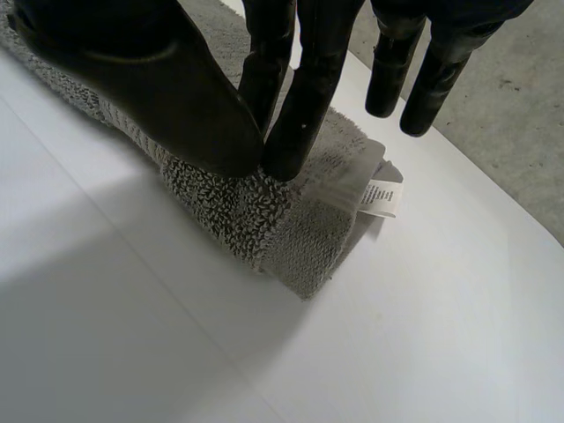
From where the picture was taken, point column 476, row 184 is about 460 mm away.
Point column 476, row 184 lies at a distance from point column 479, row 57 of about 190 mm.
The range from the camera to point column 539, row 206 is 518 mm.
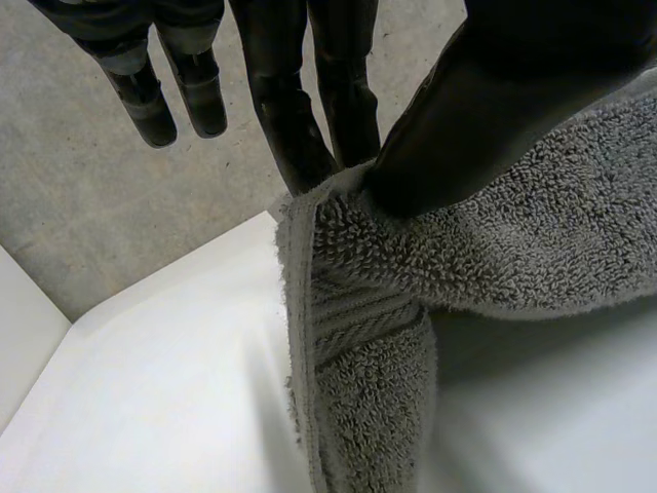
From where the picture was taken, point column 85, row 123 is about 601 mm away.
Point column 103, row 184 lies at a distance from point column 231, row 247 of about 235 mm.
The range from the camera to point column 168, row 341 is 403 mm.
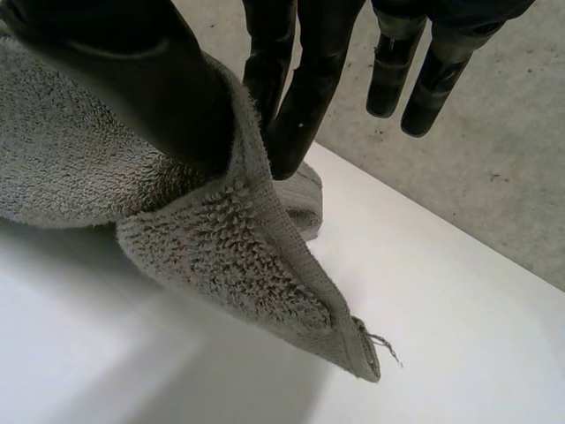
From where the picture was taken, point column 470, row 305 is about 407 mm away.
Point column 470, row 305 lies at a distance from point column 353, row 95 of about 409 mm.
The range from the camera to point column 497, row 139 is 561 mm.
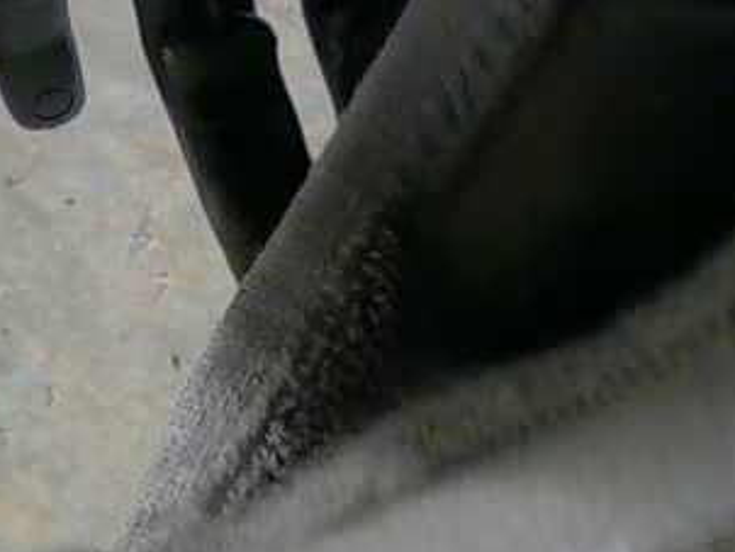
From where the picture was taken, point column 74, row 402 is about 472 mm away.
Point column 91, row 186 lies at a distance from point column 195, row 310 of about 83 mm.
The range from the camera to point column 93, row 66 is 505 mm.
